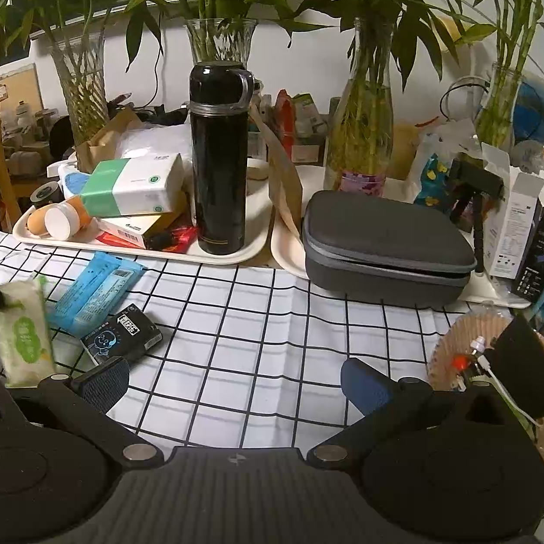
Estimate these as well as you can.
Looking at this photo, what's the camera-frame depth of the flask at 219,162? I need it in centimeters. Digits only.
34.3
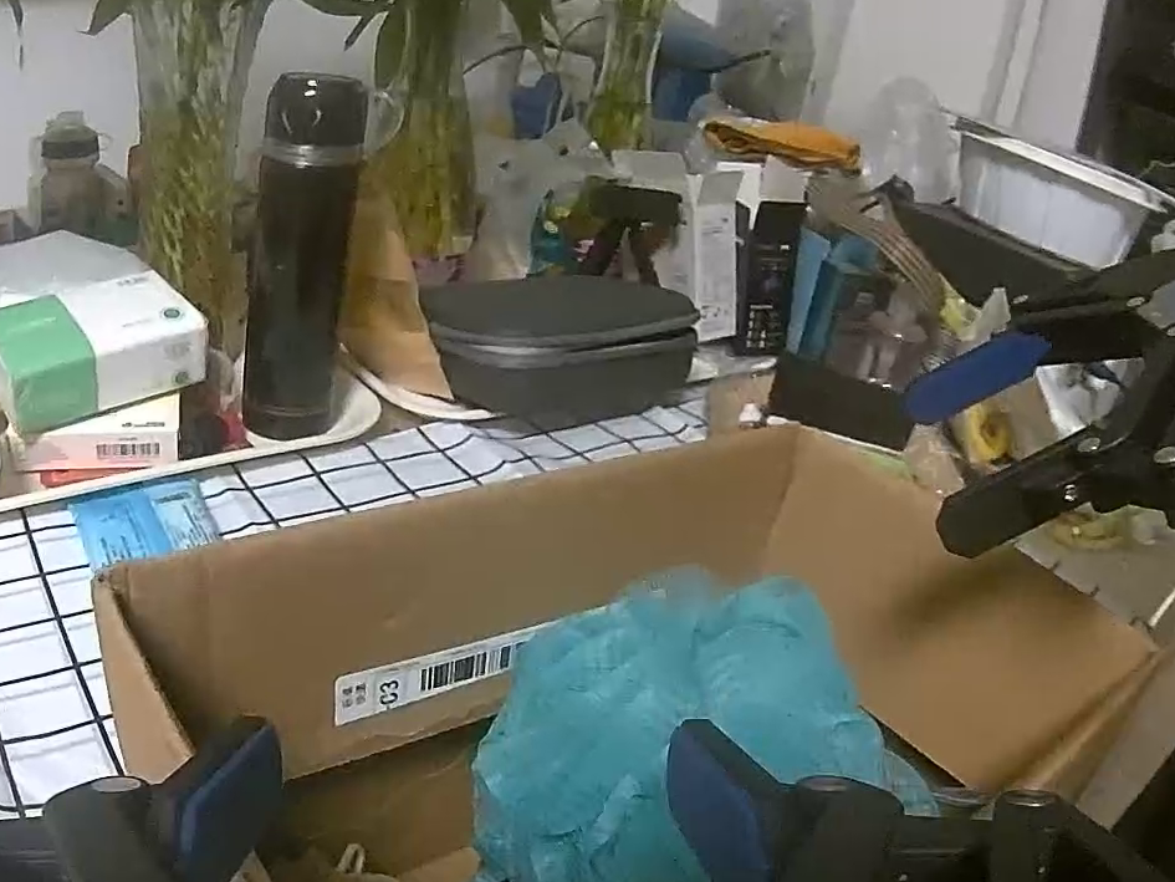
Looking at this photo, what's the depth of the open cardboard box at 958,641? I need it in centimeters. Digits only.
29.1
